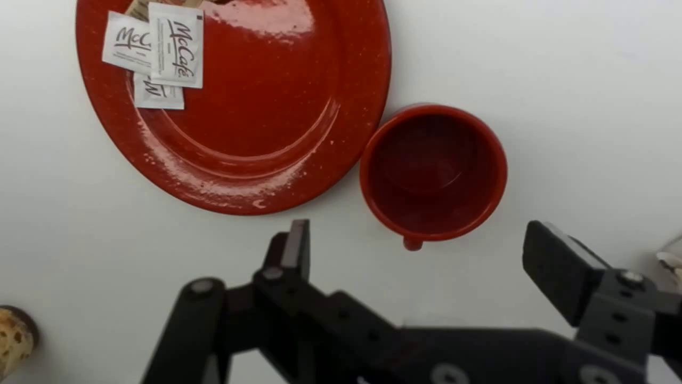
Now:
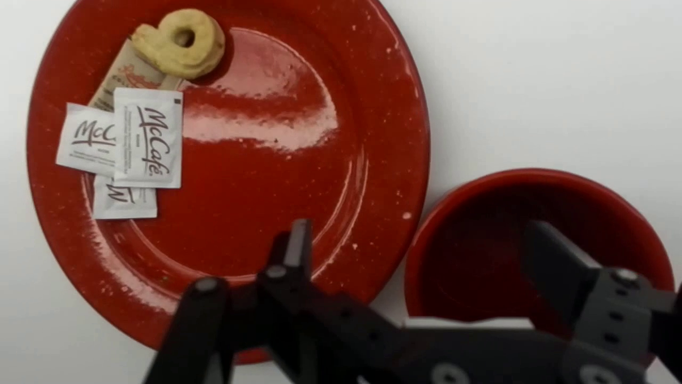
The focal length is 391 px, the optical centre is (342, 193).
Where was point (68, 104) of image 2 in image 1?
[109, 12]
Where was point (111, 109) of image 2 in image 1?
[145, 19]
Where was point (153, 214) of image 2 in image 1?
[181, 107]
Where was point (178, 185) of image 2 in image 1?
[200, 86]
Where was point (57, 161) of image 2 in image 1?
[103, 59]
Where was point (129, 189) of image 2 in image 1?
[161, 85]
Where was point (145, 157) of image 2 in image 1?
[174, 62]
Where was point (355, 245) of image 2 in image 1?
[331, 141]
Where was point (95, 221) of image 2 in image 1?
[136, 108]
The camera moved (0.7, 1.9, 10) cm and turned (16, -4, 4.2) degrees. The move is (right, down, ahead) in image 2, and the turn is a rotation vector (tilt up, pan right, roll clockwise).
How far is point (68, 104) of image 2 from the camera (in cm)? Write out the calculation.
In image 1: (109, 12)
Lens distortion: small
With the camera's turn undone = (109, 12) rotated by (-16, 4, -4.2) degrees = (153, 150)
Disparity in x = 153 - 68 = 85 px
Pixels from centre = 153 - 342 = -189 px
Depth = (focal length * move right - pixels from centre * move ahead) / disparity = (391 * 0.7 - (-189) * 10) / 85 = (273.7 - (-1890)) / 85 = 2163.7 / 85 = 25.5 cm
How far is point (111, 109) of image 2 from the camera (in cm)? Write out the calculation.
In image 1: (145, 19)
Lens distortion: small
With the camera's turn undone = (145, 19) rotated by (-16, 4, -4.2) degrees = (184, 153)
Disparity in x = 184 - 111 = 73 px
Pixels from centre = 184 - 342 = -158 px
Depth = (focal length * move right - pixels from centre * move ahead) / disparity = (391 * 0.7 - (-158) * 10) / 73 = (273.7 - (-1580)) / 73 = 1853.7 / 73 = 25.4 cm
